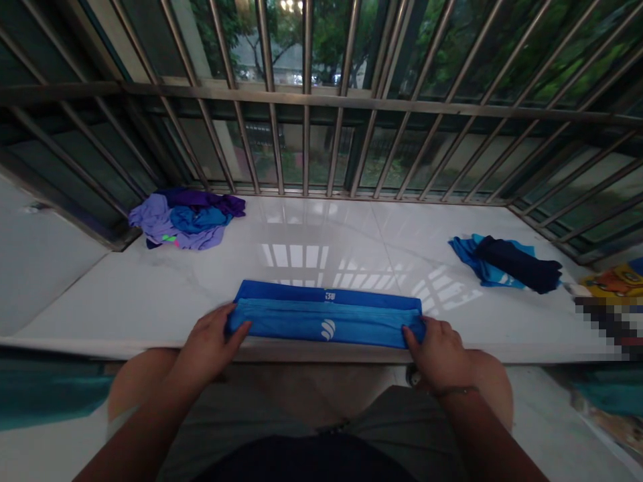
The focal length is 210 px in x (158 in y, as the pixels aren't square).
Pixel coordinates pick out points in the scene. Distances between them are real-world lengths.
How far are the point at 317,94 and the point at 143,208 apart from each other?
67.7 cm

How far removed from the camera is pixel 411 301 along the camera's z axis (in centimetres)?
52.0

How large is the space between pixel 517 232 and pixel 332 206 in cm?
83.5

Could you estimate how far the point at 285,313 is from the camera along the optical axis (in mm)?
478

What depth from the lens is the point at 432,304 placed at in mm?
1610

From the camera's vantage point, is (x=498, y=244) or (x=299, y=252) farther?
(x=299, y=252)

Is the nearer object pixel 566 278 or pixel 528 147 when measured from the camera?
pixel 566 278

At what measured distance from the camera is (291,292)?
517 mm

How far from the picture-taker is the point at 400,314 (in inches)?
19.41

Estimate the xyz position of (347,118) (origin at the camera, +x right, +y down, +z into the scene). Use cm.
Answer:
(8.3, -52.8, 64.9)

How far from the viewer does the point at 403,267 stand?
1324 millimetres

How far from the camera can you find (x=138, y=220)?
62.7cm

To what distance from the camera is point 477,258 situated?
0.62 m

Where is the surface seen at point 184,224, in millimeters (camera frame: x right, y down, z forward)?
(-411, -67, 623)

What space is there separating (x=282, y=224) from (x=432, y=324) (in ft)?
2.84

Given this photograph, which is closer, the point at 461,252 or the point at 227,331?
the point at 227,331

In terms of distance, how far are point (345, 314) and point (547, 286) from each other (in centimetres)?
53.7

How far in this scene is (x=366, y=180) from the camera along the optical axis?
3.824 ft

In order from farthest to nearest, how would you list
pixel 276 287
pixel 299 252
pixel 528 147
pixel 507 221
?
1. pixel 299 252
2. pixel 507 221
3. pixel 528 147
4. pixel 276 287

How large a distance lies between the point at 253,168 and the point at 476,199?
3.189 feet

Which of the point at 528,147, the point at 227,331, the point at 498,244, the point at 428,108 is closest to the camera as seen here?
the point at 227,331

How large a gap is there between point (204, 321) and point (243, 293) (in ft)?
0.36

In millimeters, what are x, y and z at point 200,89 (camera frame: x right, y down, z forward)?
(-323, -535, 531)
